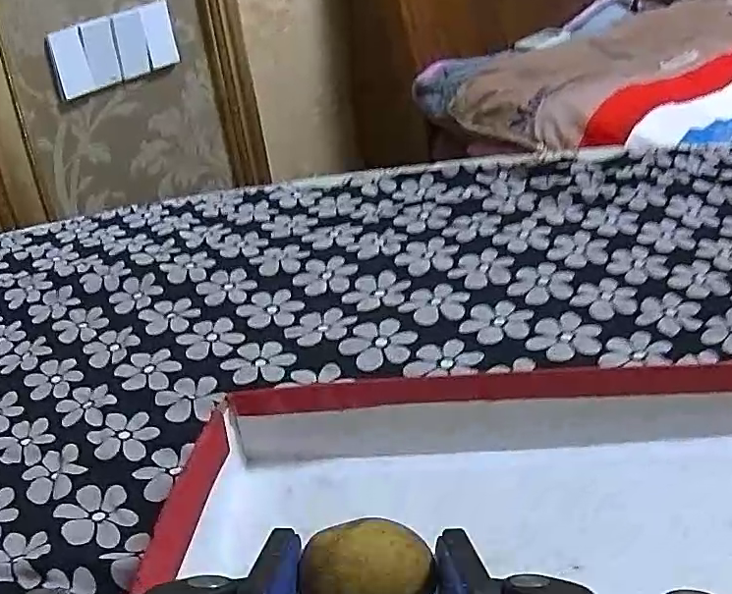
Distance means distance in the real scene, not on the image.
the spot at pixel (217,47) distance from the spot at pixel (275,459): 838 millimeters
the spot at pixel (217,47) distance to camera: 995 millimeters
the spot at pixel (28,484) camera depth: 311 millimeters
